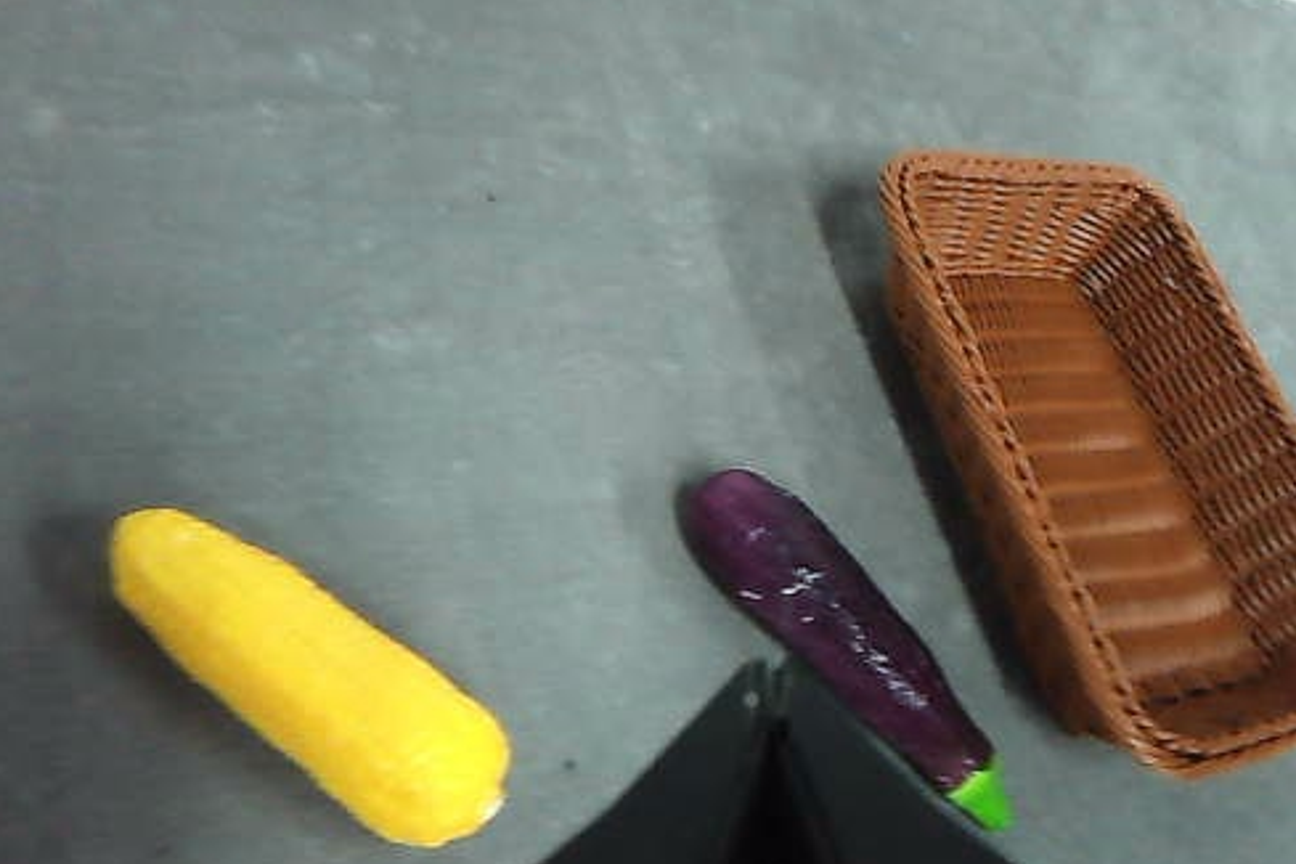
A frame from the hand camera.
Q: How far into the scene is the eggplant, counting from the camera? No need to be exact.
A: 431 mm
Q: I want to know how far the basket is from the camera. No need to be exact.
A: 562 mm
